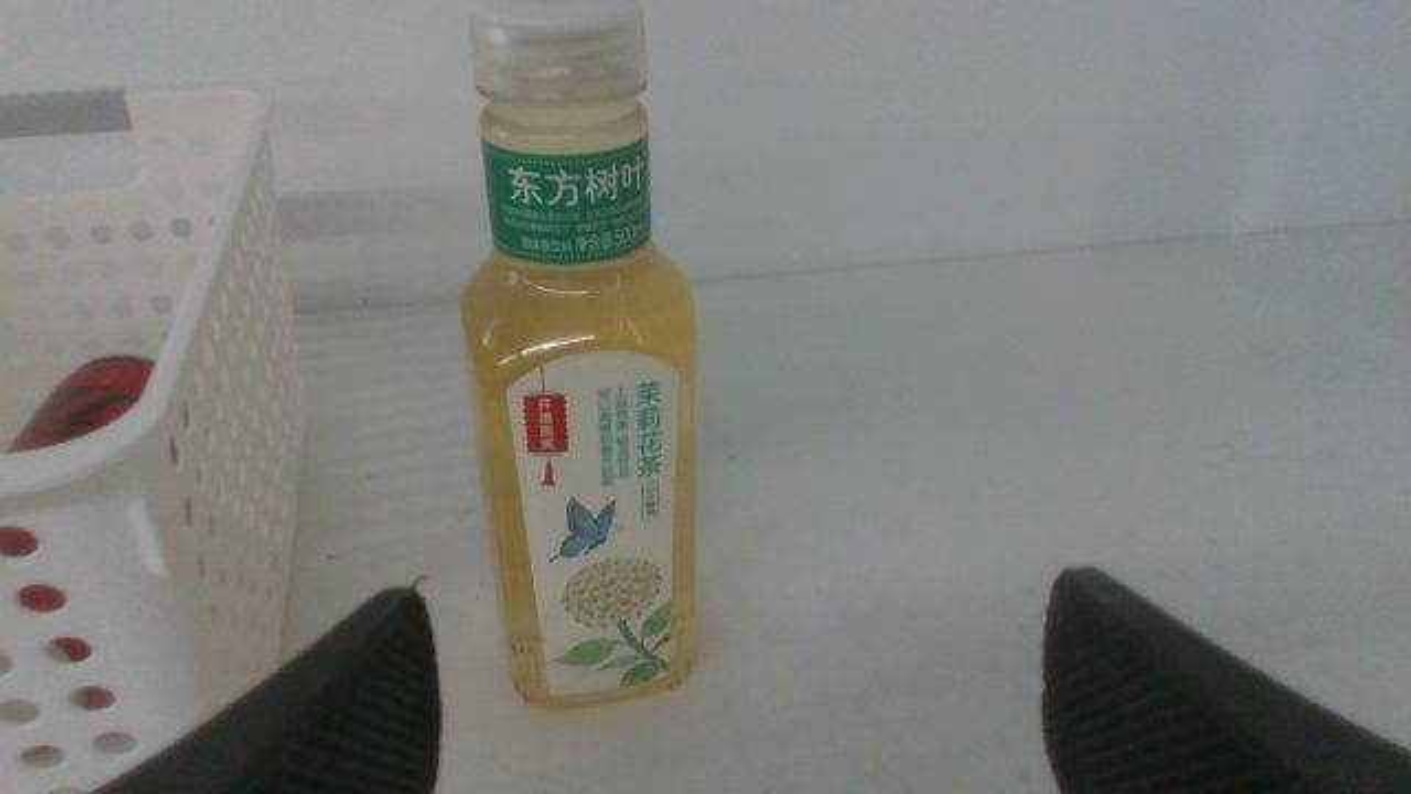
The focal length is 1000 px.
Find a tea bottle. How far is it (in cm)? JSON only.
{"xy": [585, 384], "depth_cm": 24.5}
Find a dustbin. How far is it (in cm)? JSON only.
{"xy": [188, 444], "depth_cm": 22.7}
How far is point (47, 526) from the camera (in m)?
0.190
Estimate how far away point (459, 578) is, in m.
0.369
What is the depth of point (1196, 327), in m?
0.534
